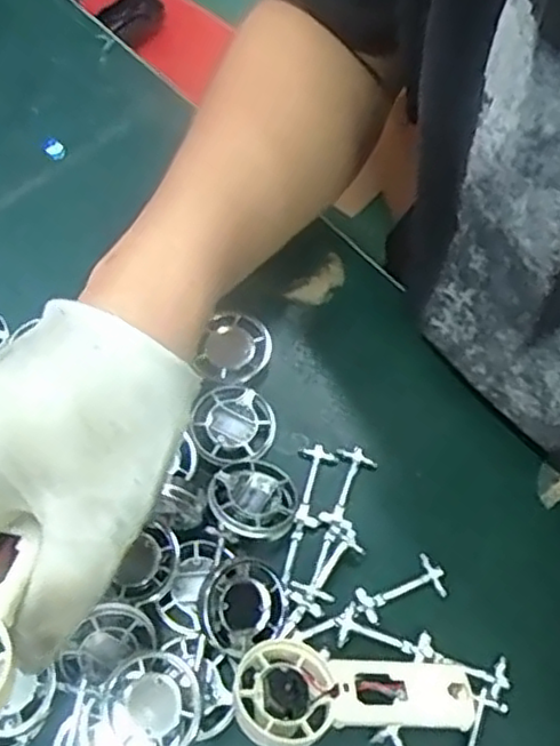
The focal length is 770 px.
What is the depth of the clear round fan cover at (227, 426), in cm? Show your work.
Edge pixels: (189, 427), (276, 427)
Physical size ≈ 4.0 cm
Size in the image = 276 - 189 = 87 px
Distance = focal length * physical size / size in the image = 770 * 4.0 / 87 = 35.4 cm
